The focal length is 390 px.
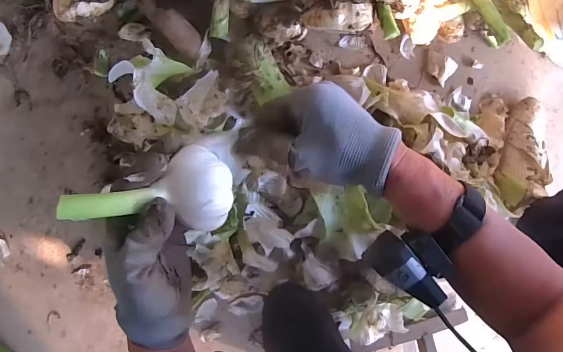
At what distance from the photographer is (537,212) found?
1.428ft

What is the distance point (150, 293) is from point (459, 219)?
0.229m

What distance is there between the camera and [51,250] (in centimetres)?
41.3

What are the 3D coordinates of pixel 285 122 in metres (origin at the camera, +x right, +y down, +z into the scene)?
(0.003, -0.039, 0.284)

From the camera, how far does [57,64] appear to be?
14.30 inches

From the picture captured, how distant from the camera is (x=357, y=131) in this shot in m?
0.270

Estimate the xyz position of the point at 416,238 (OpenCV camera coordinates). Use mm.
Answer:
(100, 46, 275)

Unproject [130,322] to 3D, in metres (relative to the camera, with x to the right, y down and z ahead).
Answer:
(-0.119, 0.109, 0.267)

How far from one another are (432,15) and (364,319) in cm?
39.7

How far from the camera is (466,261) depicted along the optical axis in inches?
10.50

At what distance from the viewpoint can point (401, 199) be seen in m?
0.273

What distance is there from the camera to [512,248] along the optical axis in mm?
251

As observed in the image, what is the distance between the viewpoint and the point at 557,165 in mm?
590

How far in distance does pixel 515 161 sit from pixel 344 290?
0.300 meters

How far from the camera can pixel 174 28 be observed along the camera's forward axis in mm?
357
